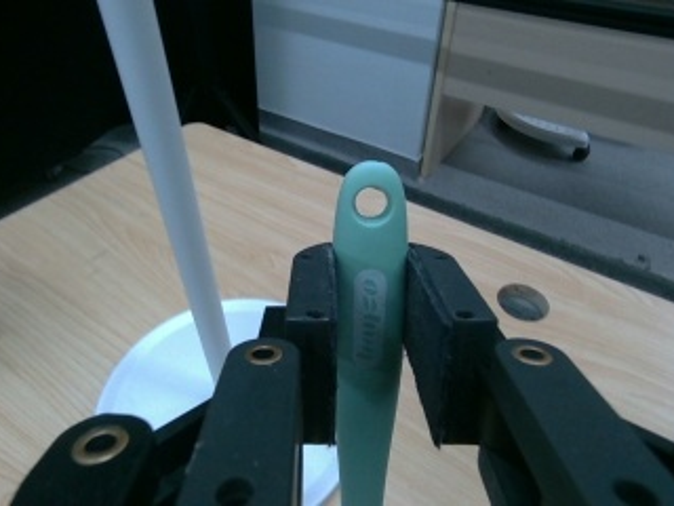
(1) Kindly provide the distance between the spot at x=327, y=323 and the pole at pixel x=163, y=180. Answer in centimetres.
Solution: Just about 16.0 cm.
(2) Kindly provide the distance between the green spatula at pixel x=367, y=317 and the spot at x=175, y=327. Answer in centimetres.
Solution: Just about 34.1 cm.
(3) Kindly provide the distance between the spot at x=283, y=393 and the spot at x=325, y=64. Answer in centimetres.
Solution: Just about 172.8 cm.
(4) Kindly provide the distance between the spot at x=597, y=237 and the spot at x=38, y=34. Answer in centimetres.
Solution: Just about 183.4 cm.
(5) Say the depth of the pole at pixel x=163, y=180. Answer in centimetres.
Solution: About 20.8 cm from the camera.
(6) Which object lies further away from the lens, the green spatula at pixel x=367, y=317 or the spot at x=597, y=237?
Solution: That's the spot at x=597, y=237.
